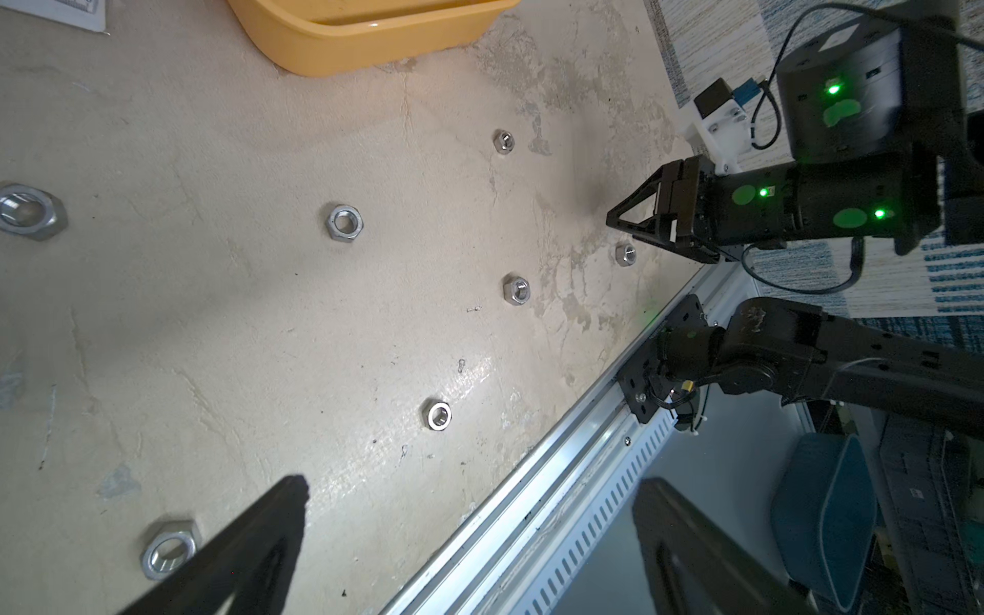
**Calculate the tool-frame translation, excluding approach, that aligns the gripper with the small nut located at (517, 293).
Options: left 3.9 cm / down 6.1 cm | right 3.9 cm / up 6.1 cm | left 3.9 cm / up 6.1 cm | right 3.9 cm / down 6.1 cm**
right 3.9 cm / down 6.1 cm

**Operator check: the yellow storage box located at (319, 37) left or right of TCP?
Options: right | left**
left

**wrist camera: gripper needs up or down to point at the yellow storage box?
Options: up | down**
up

